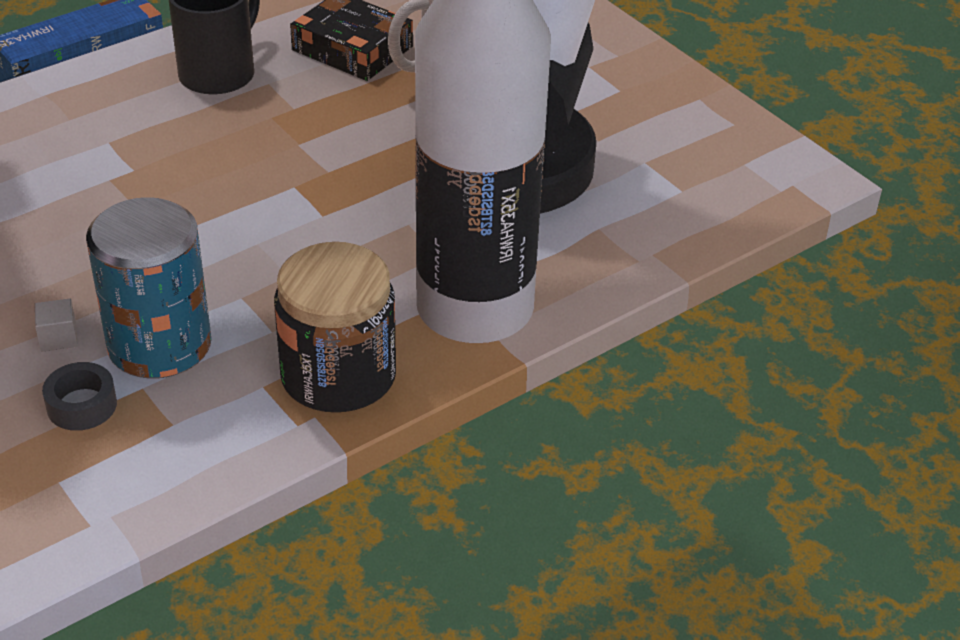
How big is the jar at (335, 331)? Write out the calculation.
True size: about 11.5 cm
Endpoints: (333, 242), (337, 411)
Size in the image = sqrt((337 - 333)^2 + (411 - 242)^2) = 169 px
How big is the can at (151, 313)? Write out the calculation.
True size: about 12.6 cm
Endpoints: (137, 198), (160, 377)
Size in the image = sqrt((160 - 137)^2 + (377 - 198)^2) = 180 px
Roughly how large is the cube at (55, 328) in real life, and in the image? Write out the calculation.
True size: about 3.4 cm
Endpoints: (52, 301), (58, 349)
Size in the image = sqrt((58 - 52)^2 + (349 - 301)^2) = 48 px
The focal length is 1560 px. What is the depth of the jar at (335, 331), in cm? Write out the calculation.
Distance from the camera = focal length * true size / size in the image = 1560 * 11.5 / 169 = 106.2 cm
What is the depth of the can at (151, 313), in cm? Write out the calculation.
Distance from the camera = focal length * true size / size in the image = 1560 * 12.6 / 180 = 109.2 cm
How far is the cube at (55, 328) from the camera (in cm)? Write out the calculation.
Distance from the camera = focal length * true size / size in the image = 1560 * 3.4 / 48 = 110.5 cm
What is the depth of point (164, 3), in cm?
310.2
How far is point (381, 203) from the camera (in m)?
1.251
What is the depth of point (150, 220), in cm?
105.5
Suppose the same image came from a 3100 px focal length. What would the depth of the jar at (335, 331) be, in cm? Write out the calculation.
Distance from the camera = focal length * true size / size in the image = 3100 * 11.5 / 169 = 210.9 cm
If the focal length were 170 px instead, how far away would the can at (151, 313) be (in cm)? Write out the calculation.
Distance from the camera = focal length * true size / size in the image = 170 * 12.6 / 180 = 11.9 cm
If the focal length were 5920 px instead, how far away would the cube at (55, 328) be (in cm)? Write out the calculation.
Distance from the camera = focal length * true size / size in the image = 5920 * 3.4 / 48 = 419.3 cm
